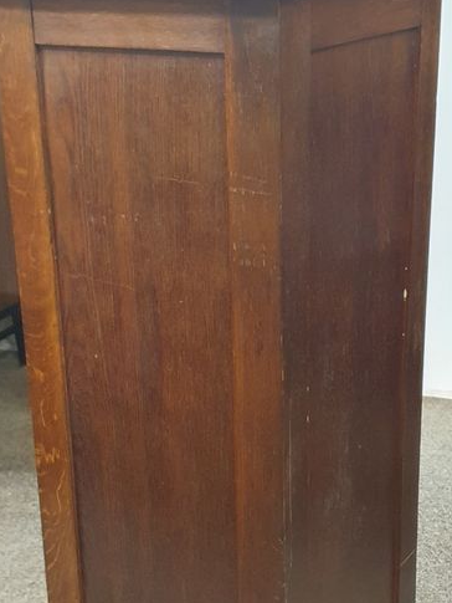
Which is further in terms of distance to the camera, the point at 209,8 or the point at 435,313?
the point at 435,313

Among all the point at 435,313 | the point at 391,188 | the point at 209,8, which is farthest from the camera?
the point at 435,313

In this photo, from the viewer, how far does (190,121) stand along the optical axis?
1508 millimetres

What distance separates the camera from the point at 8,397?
383 centimetres

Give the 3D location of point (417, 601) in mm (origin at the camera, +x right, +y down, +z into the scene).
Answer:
(435, 677, 2510)

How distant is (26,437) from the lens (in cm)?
349

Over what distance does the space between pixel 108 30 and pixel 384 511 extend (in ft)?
3.08

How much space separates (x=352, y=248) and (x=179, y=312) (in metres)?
0.28

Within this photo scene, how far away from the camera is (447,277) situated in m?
3.60

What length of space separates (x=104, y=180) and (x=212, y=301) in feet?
0.76

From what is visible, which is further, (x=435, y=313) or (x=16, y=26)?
(x=435, y=313)

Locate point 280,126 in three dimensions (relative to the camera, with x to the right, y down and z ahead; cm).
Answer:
(7, -22, 142)

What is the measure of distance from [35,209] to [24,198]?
0.03 metres

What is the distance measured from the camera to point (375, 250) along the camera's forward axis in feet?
5.78

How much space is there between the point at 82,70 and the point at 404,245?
1.98 feet

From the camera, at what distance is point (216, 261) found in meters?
1.55

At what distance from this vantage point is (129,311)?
1.65m

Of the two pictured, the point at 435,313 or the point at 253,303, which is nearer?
the point at 253,303

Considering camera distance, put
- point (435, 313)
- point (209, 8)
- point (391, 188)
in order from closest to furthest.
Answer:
point (209, 8) → point (391, 188) → point (435, 313)

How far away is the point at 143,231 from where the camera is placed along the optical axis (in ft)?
5.25

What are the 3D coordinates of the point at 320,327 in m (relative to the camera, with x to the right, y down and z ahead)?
(0.14, 0.04, 1.63)

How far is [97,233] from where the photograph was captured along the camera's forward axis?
164 centimetres

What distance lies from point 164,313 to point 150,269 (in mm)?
66
